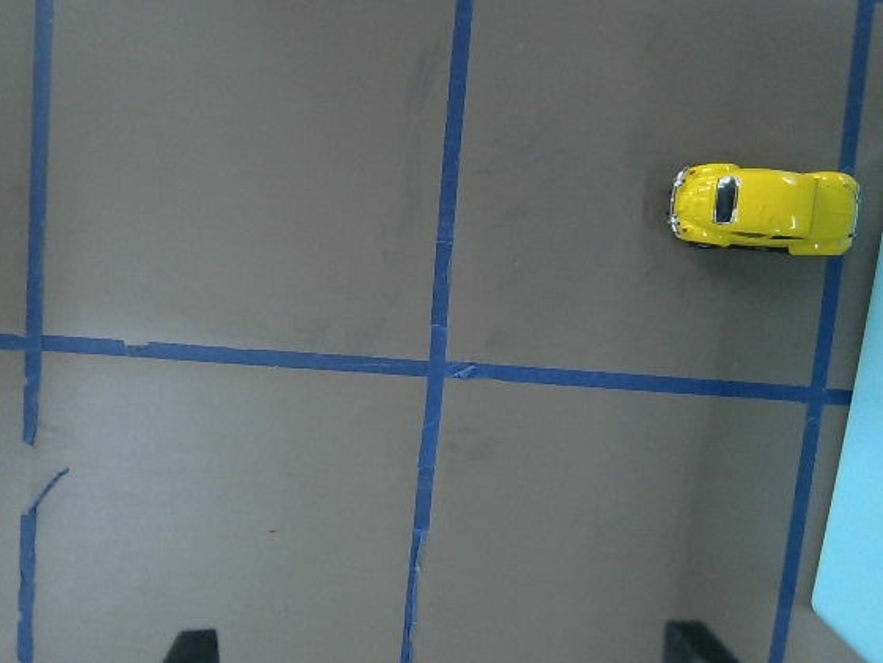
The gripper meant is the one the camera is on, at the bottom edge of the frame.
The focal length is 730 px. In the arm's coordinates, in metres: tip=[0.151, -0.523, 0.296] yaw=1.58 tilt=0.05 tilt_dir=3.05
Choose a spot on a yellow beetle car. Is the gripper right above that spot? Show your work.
Yellow beetle car: pixel (723, 203)
Where the gripper would land: (402, 448)
Error right in the image ≈ 0.182 m
Error up in the image ≈ 0.141 m
Image right, in the arm's axes = (cos(yaw), sin(yaw)) = (cos(1.58), sin(1.58)) = (-0.009, 1.000)
Image up, in the arm's axes = (-sin(yaw), cos(yaw)) = (-1.000, -0.009)
Move = error right × image right + error up × image up = 0.182 × (-0.009, 1.000) + 0.141 × (-1.000, -0.009) = (-0.143, 0.181) m
Goal = tip + move = (0.151, -0.523) + (-0.143, 0.181) = (0.008, -0.342) m
Length of the move = √((-0.143)² + 0.181²) = 0.231 m
Lined up (within 0.02 m)? 0.231 ≥ 0.02, so no
